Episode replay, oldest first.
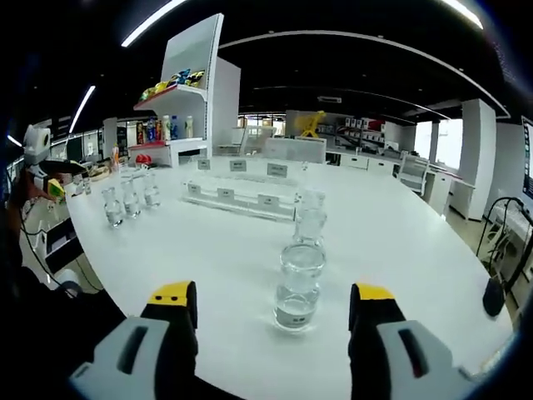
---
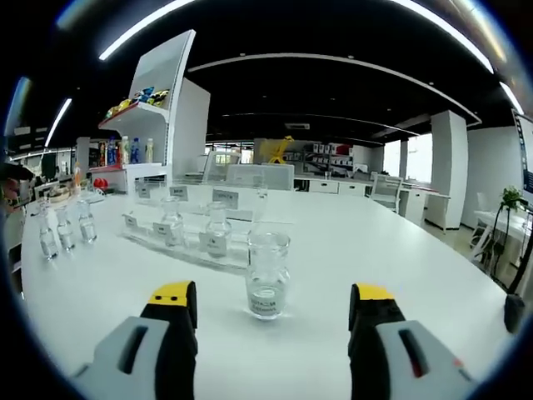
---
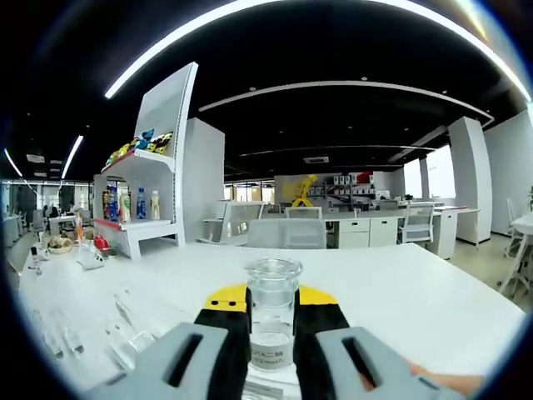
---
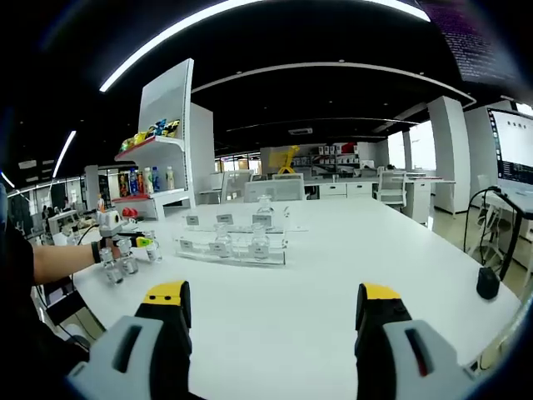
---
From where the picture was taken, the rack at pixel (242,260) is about 0.428 m away.
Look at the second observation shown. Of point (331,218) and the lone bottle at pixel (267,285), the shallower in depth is the lone bottle at pixel (267,285).
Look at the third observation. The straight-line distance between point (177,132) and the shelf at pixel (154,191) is 0.396 m.
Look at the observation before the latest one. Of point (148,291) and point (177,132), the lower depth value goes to point (148,291).
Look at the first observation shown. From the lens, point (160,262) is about 0.230 m away.
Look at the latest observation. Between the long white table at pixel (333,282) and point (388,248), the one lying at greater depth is point (388,248).
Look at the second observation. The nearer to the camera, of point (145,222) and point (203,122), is point (145,222).
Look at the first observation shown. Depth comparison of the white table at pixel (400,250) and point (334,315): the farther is the white table at pixel (400,250).
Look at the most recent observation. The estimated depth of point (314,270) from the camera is 0.365 m.
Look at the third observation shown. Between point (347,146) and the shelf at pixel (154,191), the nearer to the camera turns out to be the shelf at pixel (154,191).
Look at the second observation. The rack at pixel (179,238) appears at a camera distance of 0.277 m.
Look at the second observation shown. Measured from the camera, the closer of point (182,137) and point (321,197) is point (321,197).
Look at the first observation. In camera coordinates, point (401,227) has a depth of 0.357 m.
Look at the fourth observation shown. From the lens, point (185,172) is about 1.205 m away.
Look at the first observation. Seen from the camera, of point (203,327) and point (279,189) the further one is point (279,189).
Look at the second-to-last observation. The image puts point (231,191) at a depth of 5.317 m.
